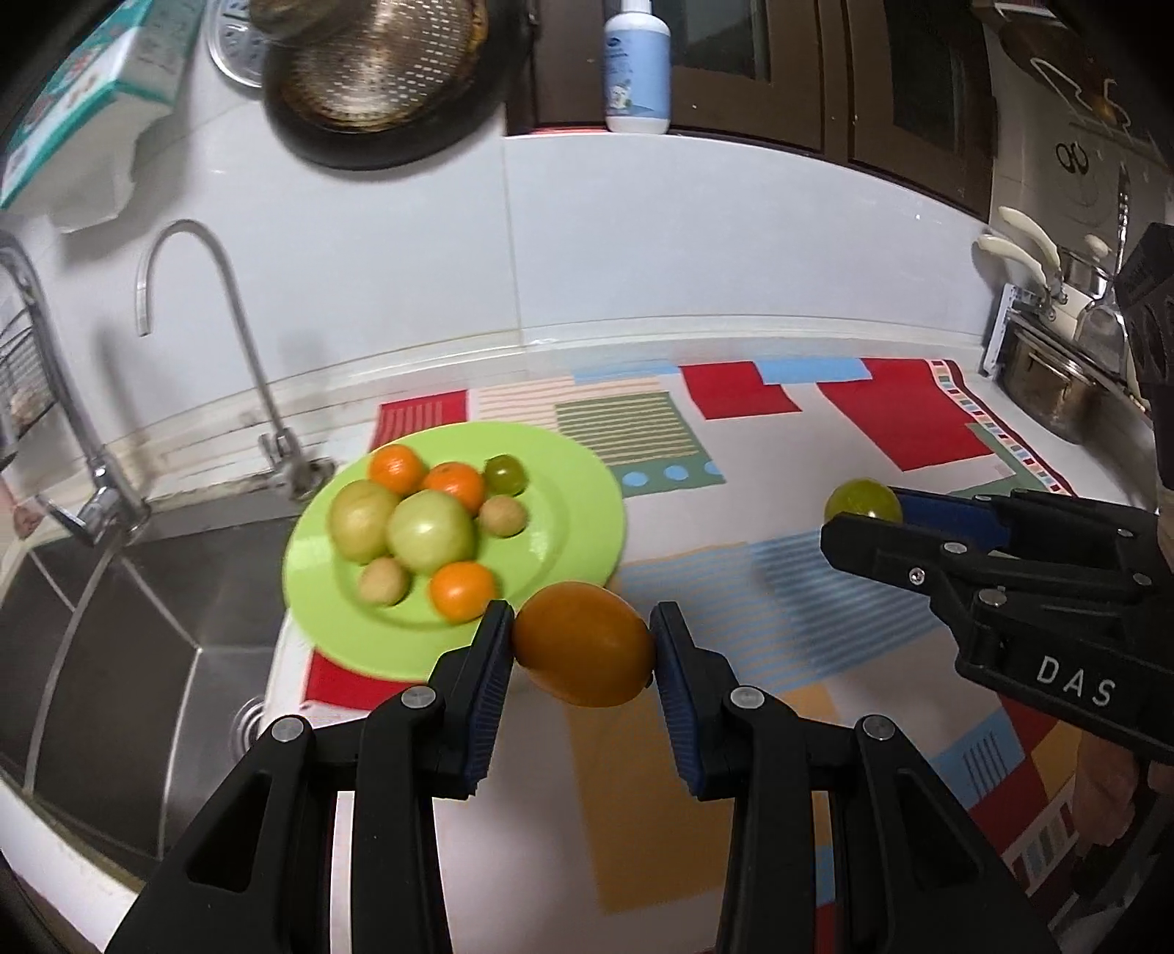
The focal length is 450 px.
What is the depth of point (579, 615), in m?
0.107
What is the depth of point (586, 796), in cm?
16.1
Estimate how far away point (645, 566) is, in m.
0.259
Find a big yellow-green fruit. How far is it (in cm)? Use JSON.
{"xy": [866, 498], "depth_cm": 12.7}
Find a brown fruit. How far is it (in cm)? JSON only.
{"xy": [580, 641], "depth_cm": 10.4}
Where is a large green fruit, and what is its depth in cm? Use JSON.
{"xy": [430, 528], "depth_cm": 22.8}
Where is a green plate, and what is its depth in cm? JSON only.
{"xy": [572, 538], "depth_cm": 26.3}
